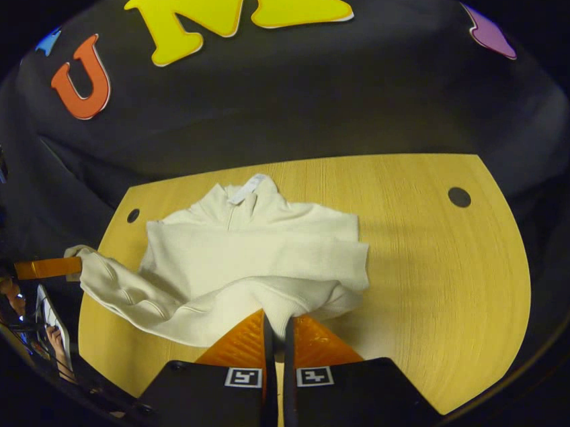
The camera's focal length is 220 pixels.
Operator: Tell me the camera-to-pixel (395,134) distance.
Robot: Depth: 391mm.
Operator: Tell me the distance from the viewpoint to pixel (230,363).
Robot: Maybe 72mm.
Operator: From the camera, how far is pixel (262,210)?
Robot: Estimated at 429mm.
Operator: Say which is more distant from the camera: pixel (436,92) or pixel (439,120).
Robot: Pixel (439,120) is deeper.
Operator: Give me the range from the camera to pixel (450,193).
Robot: Its depth is about 350mm.
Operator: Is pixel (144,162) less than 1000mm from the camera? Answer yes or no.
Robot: yes
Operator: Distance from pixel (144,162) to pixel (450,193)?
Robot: approx 801mm
